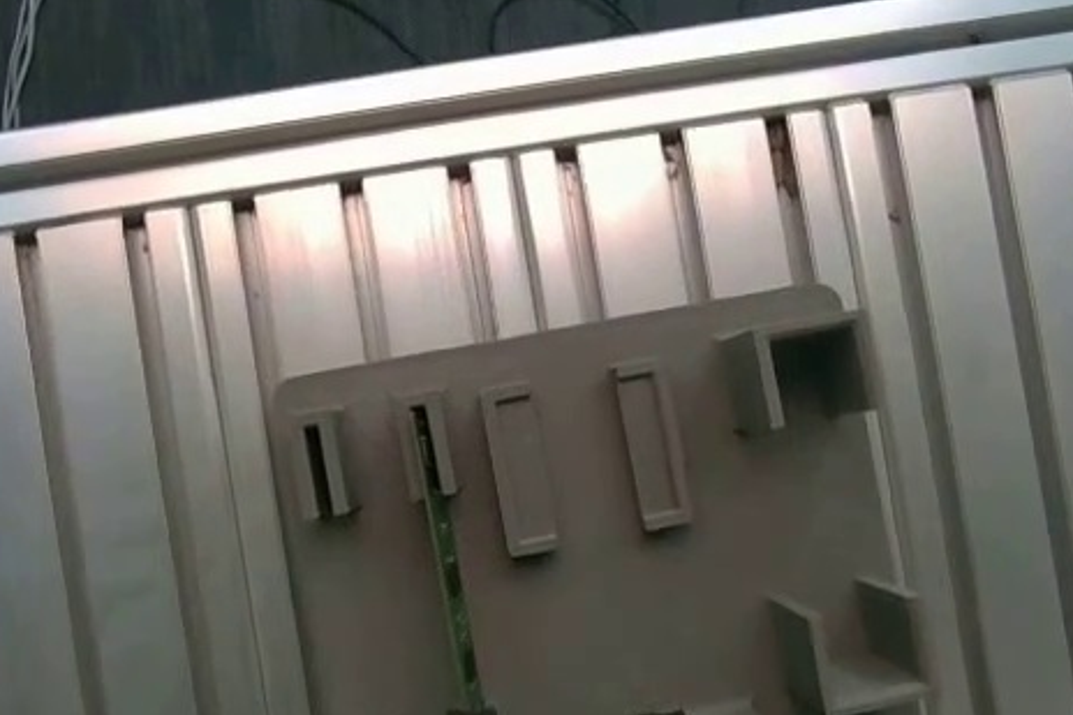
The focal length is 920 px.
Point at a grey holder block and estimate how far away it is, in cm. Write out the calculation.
Position in the image: (801, 373)
Edge pixels: (730, 387), (866, 358)
Apparent size = √((866 − 730)² + (387 − 358)²) = 139 px
Real size ≈ 4.5 cm
Depth = focal length × real size / apparent size = 920 × 4.5 / 139 = 29.8 cm
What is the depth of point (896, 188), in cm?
34.5
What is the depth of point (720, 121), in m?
0.339
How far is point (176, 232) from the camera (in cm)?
33.3
